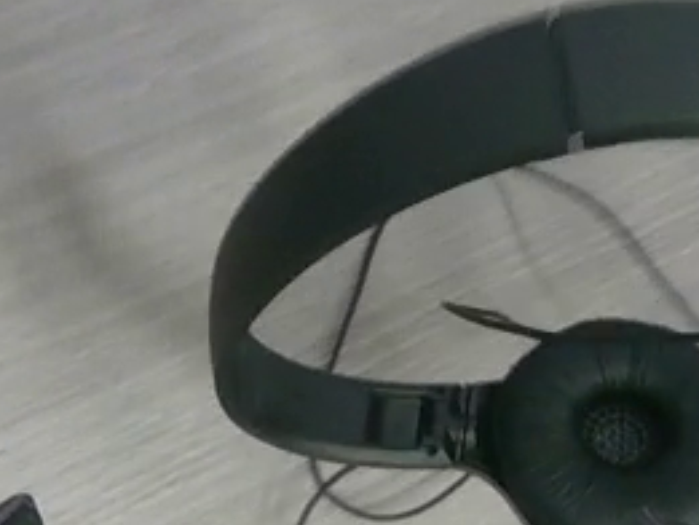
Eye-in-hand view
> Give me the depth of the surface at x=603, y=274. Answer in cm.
I'd say 43.8 cm.
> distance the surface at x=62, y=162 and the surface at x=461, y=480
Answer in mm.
Somewhere around 196 mm.
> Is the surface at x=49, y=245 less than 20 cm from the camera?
no
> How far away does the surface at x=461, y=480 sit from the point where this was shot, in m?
Around 0.417 m.
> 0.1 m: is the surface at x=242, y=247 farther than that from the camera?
yes
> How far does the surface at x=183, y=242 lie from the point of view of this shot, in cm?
Depth: 36.6 cm.
